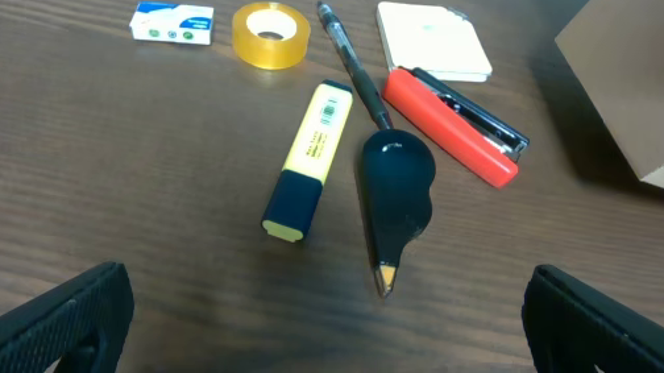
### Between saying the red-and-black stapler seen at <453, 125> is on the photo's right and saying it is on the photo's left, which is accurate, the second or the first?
The first.

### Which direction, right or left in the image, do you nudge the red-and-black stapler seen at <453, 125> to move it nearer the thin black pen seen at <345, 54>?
Left.

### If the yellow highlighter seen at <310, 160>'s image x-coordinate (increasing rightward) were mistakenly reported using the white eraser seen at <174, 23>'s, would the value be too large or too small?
Too small.

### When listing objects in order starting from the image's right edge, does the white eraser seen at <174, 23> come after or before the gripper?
After.

